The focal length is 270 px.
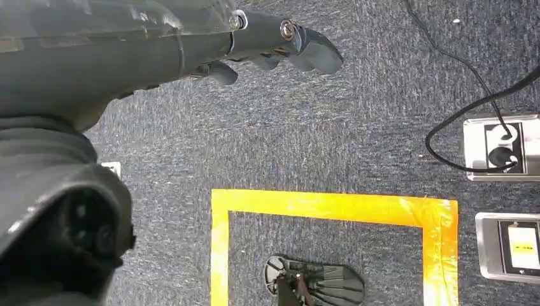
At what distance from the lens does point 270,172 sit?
67.4cm

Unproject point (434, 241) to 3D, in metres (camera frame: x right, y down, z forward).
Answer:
(0.303, 0.165, 0.512)

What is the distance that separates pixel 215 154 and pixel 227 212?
0.16 m

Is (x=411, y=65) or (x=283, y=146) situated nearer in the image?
(x=411, y=65)

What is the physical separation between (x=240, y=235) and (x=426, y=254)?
43.3 cm

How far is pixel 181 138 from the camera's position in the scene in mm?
816

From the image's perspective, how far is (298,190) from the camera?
0.64 m

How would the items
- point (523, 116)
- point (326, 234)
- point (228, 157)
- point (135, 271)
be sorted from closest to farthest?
point (523, 116) < point (326, 234) < point (228, 157) < point (135, 271)

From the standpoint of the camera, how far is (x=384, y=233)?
555 mm

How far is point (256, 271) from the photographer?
69.8cm

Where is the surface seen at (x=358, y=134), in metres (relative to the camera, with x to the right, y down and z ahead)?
(0.177, -0.043, 0.578)

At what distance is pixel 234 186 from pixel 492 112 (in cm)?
57.3

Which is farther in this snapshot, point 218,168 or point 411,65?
point 218,168

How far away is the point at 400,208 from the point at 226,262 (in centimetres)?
47.2

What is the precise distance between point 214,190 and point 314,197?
0.29 metres

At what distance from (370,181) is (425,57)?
0.27 meters

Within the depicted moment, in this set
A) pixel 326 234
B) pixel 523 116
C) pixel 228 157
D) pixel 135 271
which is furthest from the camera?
pixel 135 271

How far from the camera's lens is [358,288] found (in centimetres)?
57.0

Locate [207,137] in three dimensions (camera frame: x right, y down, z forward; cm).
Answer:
(-18.9, -4.8, 76.9)

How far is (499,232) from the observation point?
0.47 metres

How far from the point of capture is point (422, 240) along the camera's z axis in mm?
524

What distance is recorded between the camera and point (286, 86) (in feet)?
2.15

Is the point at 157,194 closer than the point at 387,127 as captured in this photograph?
No
